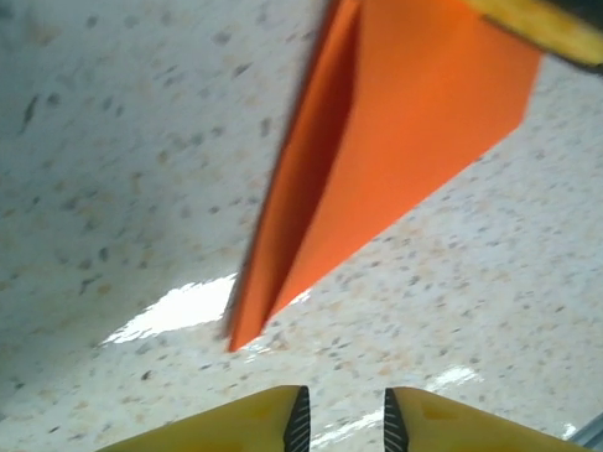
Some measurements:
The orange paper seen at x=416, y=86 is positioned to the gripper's right.
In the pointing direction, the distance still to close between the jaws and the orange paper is 7.6 centimeters.
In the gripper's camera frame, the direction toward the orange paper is up.
